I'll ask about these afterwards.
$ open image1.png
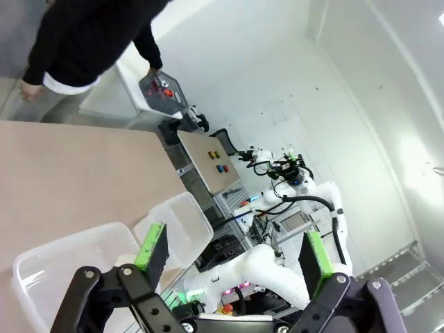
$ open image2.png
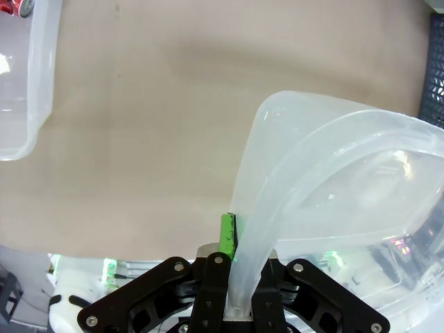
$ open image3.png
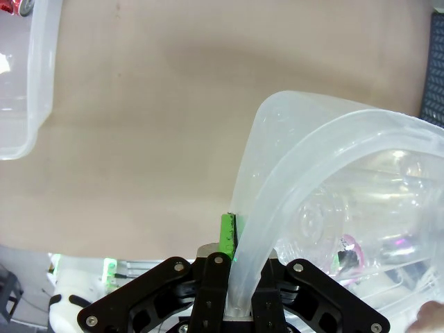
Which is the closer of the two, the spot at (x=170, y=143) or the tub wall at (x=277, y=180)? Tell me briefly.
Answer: Closer: the tub wall at (x=277, y=180)
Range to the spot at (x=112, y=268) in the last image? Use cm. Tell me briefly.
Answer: Looks like 59 cm.
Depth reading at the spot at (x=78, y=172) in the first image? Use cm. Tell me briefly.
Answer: Depth: 65 cm.
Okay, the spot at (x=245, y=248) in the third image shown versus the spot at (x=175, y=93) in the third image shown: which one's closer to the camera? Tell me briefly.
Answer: That's the spot at (x=245, y=248) in the third image shown.
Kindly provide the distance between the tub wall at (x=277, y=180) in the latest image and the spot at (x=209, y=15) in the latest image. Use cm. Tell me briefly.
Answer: About 27 cm.
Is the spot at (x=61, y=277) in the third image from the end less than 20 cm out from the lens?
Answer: no
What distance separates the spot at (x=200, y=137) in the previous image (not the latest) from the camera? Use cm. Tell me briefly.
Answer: Around 35 cm.
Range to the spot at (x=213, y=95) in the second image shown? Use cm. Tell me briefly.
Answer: The depth is 33 cm.
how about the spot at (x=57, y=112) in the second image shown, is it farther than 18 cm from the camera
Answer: yes
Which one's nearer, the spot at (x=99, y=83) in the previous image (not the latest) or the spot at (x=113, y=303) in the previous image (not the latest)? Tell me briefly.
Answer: The closer one is the spot at (x=113, y=303) in the previous image (not the latest).
